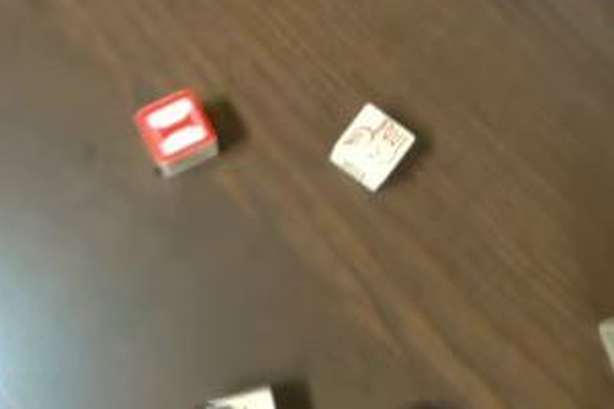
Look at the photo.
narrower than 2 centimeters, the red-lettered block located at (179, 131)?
No
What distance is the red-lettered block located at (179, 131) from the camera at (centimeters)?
32.5
